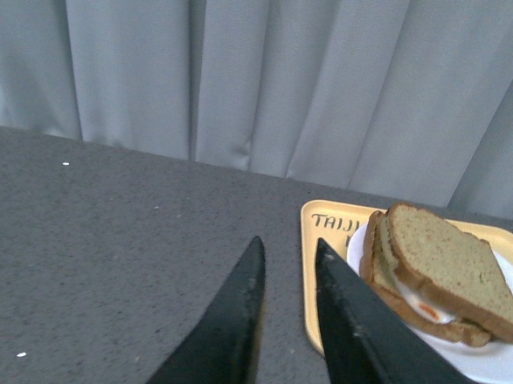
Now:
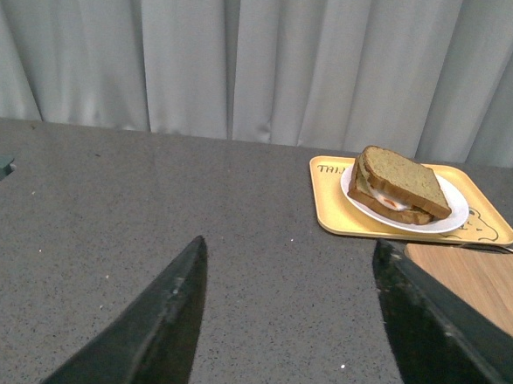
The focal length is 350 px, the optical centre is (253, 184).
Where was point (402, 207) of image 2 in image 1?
[448, 319]
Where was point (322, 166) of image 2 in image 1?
[320, 215]
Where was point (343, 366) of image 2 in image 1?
out of view
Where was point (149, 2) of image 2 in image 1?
out of view
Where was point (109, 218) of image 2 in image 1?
out of view
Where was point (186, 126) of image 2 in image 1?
[132, 138]
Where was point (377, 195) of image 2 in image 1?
[408, 296]
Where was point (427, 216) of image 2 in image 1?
[487, 336]
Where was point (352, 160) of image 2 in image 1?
[364, 210]
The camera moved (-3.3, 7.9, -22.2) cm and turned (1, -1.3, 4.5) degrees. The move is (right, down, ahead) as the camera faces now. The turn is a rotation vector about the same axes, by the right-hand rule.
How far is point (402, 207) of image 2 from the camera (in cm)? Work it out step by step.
Same point in image 1: (448, 319)
Lens distortion: small
With the camera's turn undone = (448, 319) rotated by (-1, 1.3, -4.5) degrees = (470, 312)
Disparity in y = 312 - 207 = 105 px
Pixels from centre = 312 - 184 = 128 px
Depth = (focal length * move down - pixels from centre * move ahead) / disparity = (350 * 7.9 - 128 * (-22.2)) / 105 = (2765 - (-2841.6)) / 105 = 5606.6 / 105 = 53.4 cm
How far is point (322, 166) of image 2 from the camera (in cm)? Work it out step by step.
Same point in image 1: (320, 215)
Lens distortion: small
With the camera's turn undone = (320, 215) rotated by (-1, 1.3, -4.5) degrees = (331, 216)
Disparity in y = 216 - 166 = 50 px
Pixels from centre = 216 - 184 = 32 px
Depth = (focal length * move down - pixels from centre * move ahead) / disparity = (350 * 7.9 - 32 * (-22.2)) / 50 = (2765 - (-710.4)) / 50 = 3475.4 / 50 = 69.5 cm
